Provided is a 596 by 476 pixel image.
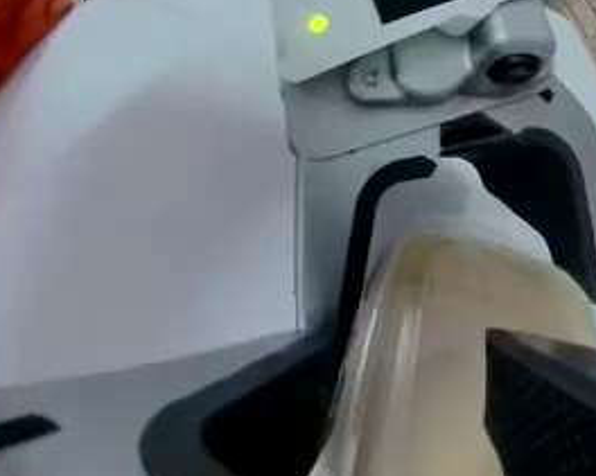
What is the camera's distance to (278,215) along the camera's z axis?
203 mm

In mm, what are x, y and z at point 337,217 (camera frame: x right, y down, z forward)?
(14, -7, 129)

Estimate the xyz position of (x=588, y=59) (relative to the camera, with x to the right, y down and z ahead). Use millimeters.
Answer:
(447, -273, 357)

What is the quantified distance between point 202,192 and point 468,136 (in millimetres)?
151

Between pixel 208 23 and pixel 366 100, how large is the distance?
24.5 centimetres

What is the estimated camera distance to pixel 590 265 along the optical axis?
0.12 metres

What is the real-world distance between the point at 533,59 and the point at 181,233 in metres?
0.19

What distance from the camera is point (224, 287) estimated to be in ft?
0.60

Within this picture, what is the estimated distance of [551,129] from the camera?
11.0cm

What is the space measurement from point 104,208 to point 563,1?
3.962 ft

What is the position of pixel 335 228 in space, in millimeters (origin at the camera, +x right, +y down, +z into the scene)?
(14, -3, 130)

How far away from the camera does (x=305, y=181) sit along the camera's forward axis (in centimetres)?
12.8

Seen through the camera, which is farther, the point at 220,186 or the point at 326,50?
the point at 220,186

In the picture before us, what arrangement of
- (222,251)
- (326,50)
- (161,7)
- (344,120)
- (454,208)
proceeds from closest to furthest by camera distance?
(326,50) < (344,120) < (222,251) < (454,208) < (161,7)

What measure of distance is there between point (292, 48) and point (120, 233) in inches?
5.78

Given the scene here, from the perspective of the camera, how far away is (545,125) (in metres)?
0.11

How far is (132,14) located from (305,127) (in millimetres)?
276

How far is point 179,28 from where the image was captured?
0.27 meters

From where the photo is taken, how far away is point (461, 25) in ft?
0.29

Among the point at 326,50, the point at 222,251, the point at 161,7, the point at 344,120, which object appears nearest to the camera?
the point at 326,50

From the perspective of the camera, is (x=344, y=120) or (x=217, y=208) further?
(x=217, y=208)

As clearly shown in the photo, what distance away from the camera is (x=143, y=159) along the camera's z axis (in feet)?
0.70
